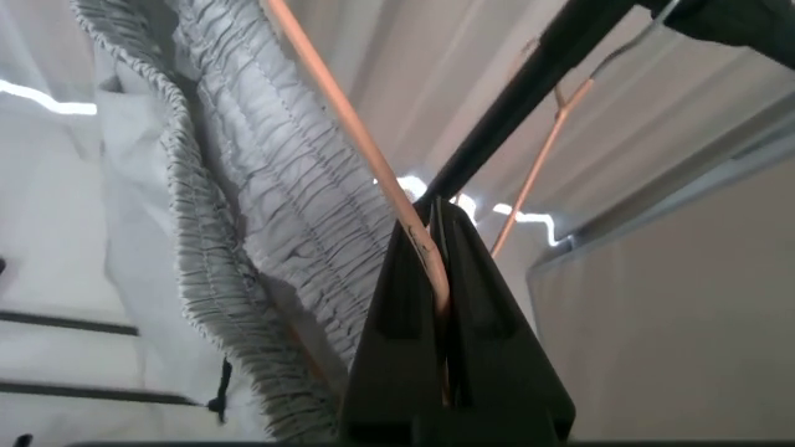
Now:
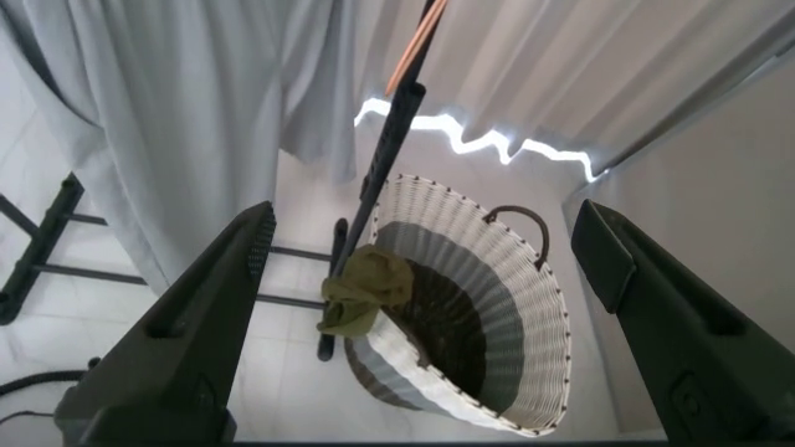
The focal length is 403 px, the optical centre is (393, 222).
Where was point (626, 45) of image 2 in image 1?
[597, 131]
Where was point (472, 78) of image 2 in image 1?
[442, 147]
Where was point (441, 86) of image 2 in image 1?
[410, 152]
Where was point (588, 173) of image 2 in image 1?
[550, 237]
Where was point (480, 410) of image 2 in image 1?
out of view
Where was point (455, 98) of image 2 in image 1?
[423, 163]
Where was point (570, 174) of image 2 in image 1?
[535, 240]
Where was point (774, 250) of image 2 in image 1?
[733, 366]
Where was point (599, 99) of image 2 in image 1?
[568, 174]
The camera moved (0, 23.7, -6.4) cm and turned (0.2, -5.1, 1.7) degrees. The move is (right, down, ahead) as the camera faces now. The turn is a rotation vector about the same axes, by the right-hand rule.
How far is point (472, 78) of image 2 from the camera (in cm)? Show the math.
Match in image 1: (442, 147)
Lens distortion: small
Corrected for the turn = (442, 147) rotated by (-0.2, 5.1, -1.7) degrees = (477, 145)
Parallax in y = 145 - 78 = 67 px
Pixels from centre = 145 - 222 = -77 px
Depth = (focal length * move down - pixels from centre * move ahead) / parallax = (403 * 23.7 - (-77) * (-6.4)) / 67 = (9551.1 - 492.8) / 67 = 9058.3 / 67 = 135.2 cm
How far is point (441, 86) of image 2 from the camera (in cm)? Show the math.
Match in image 1: (410, 152)
Lens distortion: small
Corrected for the turn = (410, 152) rotated by (-0.2, 5.1, -1.7) degrees = (444, 152)
Parallax in y = 152 - 86 = 66 px
Pixels from centre = 152 - 222 = -70 px
Depth = (focal length * move down - pixels from centre * move ahead) / parallax = (403 * 23.7 - (-70) * (-6.4)) / 66 = (9551.1 - 448) / 66 = 9103.1 / 66 = 137.9 cm
